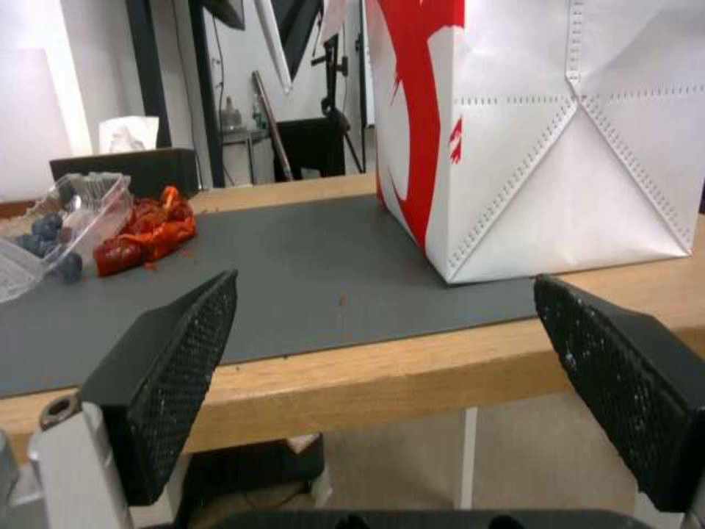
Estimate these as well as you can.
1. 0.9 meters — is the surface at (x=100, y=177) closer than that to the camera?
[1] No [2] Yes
2
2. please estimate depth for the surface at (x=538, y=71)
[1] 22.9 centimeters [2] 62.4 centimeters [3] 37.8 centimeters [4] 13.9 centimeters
1
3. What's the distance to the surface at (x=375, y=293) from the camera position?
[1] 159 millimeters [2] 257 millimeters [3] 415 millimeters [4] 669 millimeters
2
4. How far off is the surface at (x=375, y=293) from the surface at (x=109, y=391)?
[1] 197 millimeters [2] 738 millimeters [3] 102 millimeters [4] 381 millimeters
1
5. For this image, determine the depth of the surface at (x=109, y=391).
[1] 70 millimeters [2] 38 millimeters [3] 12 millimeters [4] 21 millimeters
1
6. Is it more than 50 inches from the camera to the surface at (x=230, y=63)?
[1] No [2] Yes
2
